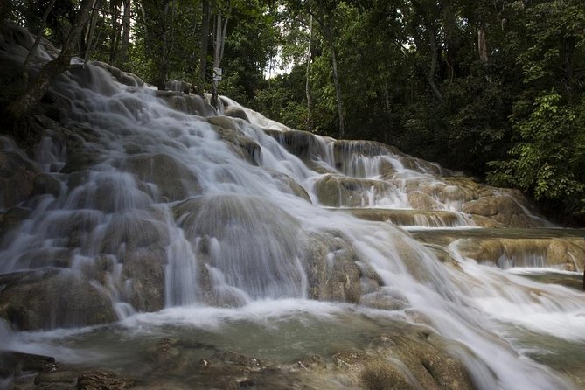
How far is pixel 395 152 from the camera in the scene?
1612 cm

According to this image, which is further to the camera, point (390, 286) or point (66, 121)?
point (66, 121)

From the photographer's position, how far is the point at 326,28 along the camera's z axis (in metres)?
19.5

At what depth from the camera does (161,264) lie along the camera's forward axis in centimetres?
493

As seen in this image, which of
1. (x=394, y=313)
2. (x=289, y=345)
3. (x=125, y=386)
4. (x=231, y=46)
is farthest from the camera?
(x=231, y=46)

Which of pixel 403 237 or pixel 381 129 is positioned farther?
pixel 381 129

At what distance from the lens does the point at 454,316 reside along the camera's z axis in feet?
16.0

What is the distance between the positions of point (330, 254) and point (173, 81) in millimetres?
14169

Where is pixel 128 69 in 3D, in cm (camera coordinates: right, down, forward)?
(-775, -594, 1902)

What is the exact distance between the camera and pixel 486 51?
57.5 feet

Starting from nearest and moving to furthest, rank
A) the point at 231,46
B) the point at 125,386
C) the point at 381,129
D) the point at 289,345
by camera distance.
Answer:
the point at 125,386 < the point at 289,345 < the point at 381,129 < the point at 231,46

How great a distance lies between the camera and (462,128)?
1518 cm

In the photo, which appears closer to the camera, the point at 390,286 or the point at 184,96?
the point at 390,286

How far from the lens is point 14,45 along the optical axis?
11039mm

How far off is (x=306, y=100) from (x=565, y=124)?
17954 mm

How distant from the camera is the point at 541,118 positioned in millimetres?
12312

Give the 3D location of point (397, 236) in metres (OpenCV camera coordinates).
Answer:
(1.63, 0.65, 6.25)

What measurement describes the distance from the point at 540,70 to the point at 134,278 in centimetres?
1380

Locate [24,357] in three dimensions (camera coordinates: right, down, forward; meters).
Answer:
(-2.00, 1.21, 2.98)

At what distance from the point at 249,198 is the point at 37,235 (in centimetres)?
290

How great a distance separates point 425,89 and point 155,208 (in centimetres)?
1933

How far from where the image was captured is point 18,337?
361cm

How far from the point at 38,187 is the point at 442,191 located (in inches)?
422
